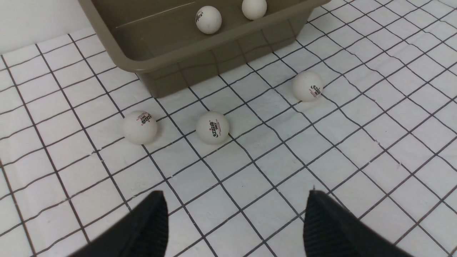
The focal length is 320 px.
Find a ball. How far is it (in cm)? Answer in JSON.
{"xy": [140, 124], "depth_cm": 36.6}
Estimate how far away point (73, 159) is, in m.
0.377
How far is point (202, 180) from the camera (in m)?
0.367
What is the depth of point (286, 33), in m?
0.462
